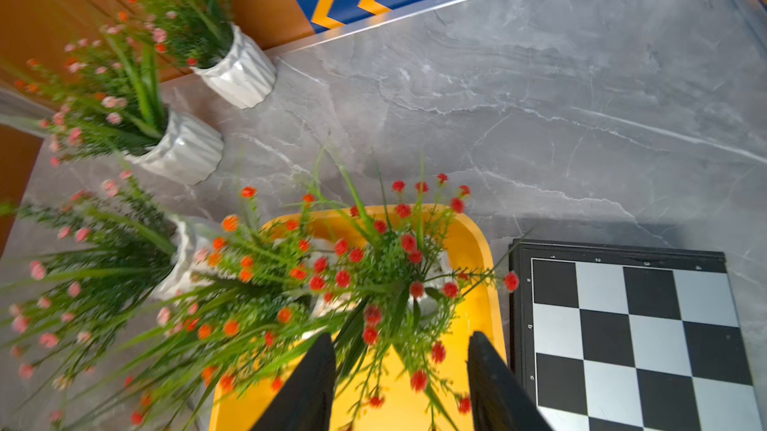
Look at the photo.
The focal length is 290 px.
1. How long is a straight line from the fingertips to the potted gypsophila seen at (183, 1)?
Approximately 0.427m.
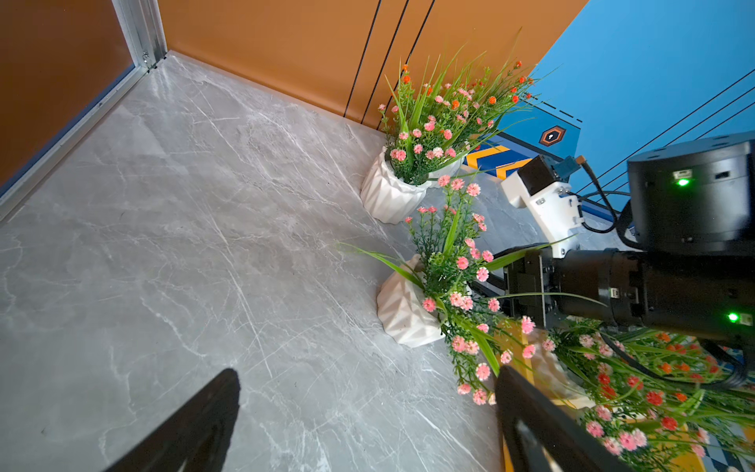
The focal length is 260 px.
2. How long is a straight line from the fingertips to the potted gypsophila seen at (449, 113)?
Approximately 0.312m.
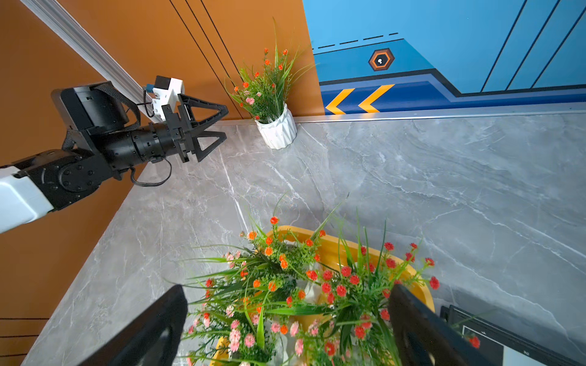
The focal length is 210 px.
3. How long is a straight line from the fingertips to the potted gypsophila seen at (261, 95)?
Approximately 0.393m.
